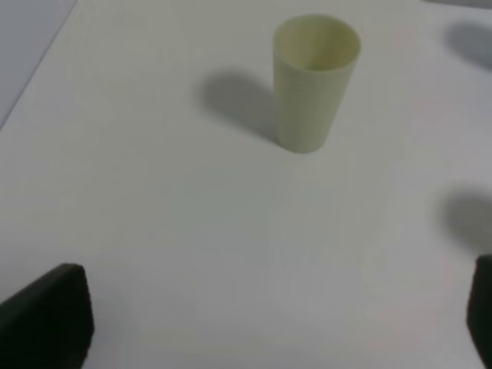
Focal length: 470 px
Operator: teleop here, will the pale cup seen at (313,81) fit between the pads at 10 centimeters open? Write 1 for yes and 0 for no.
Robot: 1
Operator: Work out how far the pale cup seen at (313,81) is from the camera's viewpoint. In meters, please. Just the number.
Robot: 0.320
